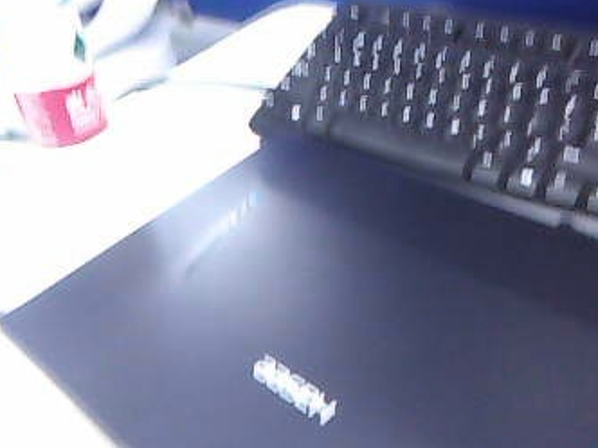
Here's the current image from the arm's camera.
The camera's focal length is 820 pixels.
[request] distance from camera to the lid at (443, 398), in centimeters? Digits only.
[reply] 36.5
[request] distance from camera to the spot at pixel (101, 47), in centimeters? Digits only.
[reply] 78.5
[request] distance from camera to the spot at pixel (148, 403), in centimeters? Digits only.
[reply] 39.2
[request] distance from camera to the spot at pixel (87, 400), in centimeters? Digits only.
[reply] 40.2
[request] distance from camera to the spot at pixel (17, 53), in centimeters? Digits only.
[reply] 54.2
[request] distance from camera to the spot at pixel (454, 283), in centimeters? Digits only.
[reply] 42.0
